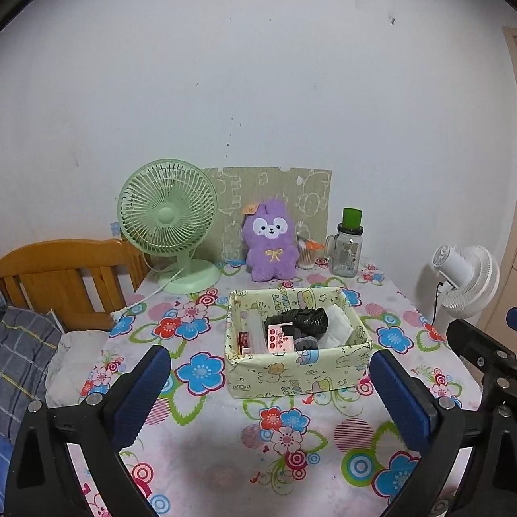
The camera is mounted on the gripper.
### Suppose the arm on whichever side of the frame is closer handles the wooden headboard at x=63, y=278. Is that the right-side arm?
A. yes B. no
B.

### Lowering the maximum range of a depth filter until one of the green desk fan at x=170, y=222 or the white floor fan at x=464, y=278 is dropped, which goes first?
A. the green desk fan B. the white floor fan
B.

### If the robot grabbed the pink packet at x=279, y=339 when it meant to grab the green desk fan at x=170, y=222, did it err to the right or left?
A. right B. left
A.

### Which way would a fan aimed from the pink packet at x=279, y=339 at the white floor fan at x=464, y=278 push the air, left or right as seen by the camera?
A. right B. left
A.

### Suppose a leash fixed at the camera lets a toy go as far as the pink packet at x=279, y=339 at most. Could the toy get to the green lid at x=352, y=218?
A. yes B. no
B.

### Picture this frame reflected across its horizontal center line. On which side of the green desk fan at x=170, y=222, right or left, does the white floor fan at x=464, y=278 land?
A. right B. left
A.

